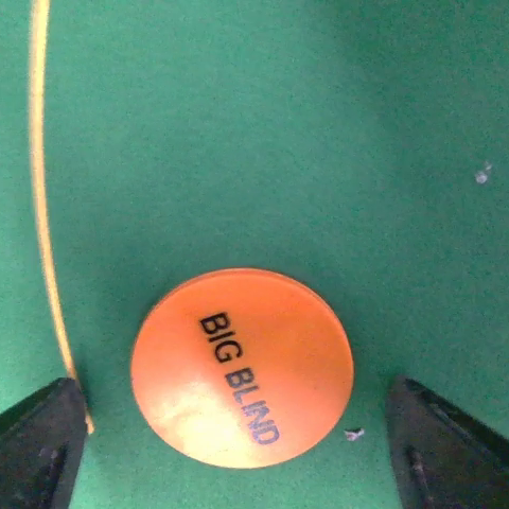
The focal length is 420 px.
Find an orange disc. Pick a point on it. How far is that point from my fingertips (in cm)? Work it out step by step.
Where the fingertips would meet: at (237, 403), depth ≈ 9.5 cm
Orange disc: at (243, 371), depth ≈ 9.2 cm
Forward = object depth - fingertip depth = 9.2 - 9.5 = -0.3 cm
Right of the fingertips ≈ 0.1 cm
Down from the fingertips ≈ -0.8 cm
Straight-line distance = √(forward² + right² + down²) = √((-0.3)² + 0.1² + (-0.8)²) = 0.9 cm
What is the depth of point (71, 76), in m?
0.078
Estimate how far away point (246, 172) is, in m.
0.082
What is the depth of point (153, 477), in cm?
10.5
